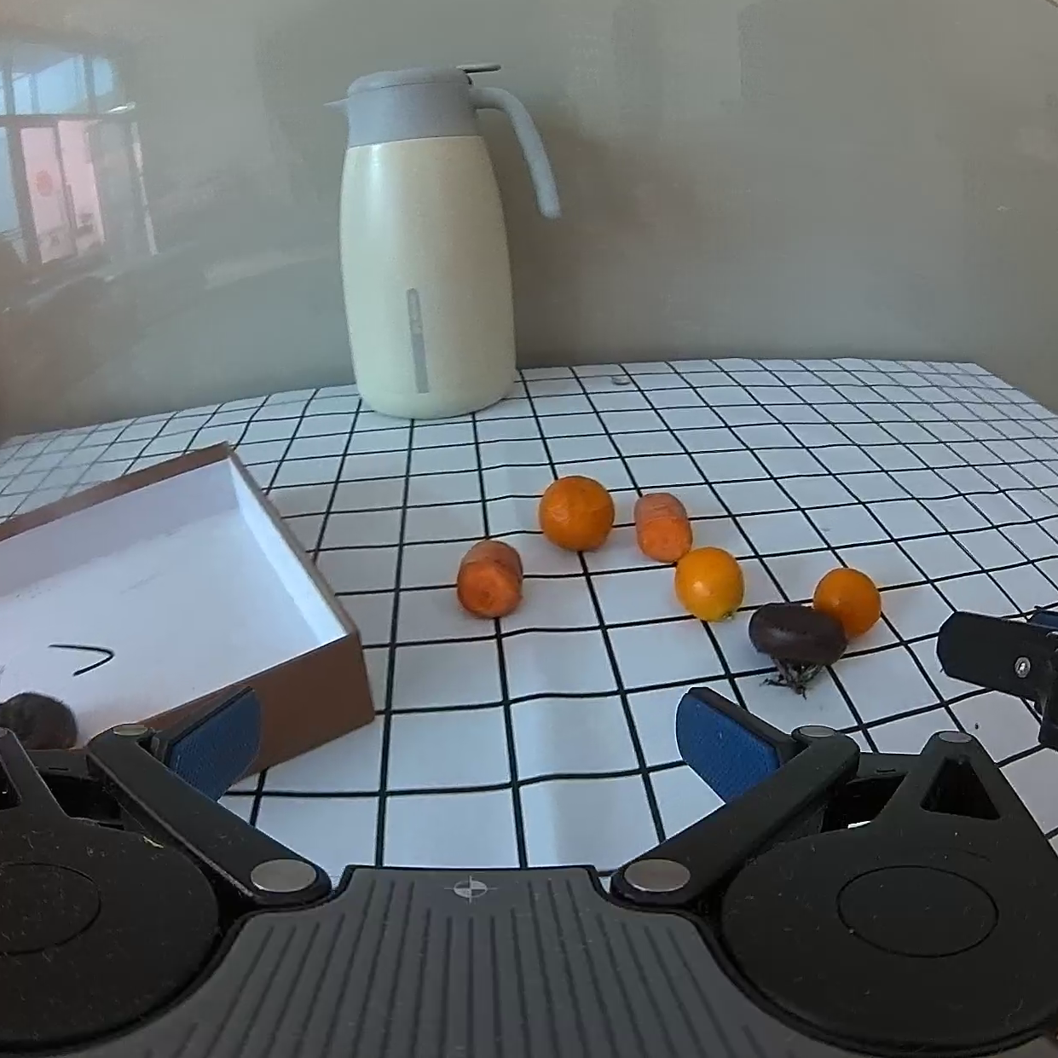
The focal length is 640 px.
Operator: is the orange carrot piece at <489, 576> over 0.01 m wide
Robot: Yes.
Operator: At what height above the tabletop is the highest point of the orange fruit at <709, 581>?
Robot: 0.028 m.
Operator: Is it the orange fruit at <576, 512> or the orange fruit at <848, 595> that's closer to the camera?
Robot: The orange fruit at <848, 595>.
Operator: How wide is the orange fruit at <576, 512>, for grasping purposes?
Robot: 0.038 m.
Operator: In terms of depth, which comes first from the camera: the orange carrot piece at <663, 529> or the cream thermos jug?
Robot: The orange carrot piece.
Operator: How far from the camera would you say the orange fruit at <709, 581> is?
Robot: 0.259 m.
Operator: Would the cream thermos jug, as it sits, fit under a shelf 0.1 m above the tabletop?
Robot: No.
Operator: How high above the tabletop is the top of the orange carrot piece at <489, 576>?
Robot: 0.026 m.
